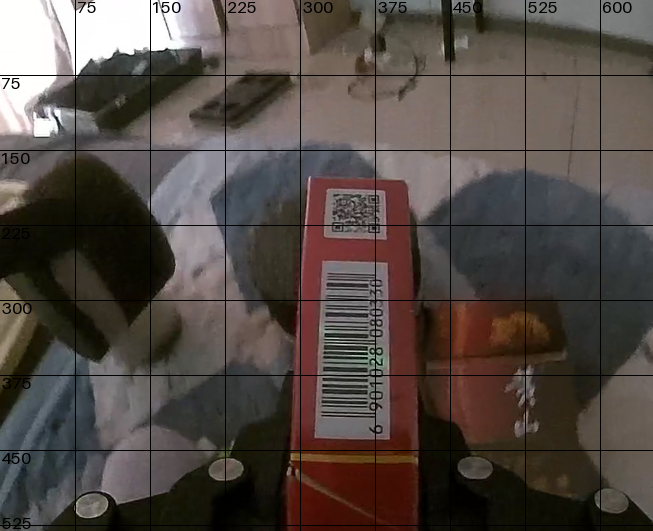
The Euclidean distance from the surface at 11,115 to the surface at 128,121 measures 0.6 m.
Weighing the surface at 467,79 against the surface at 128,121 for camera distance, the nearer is the surface at 467,79.
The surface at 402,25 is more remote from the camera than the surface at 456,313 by 1.4 m.
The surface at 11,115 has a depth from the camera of 1.5 m.
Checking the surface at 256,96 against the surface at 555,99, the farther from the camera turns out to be the surface at 256,96.
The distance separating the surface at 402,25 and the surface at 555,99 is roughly 0.8 m.
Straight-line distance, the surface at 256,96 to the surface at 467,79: 0.6 m.
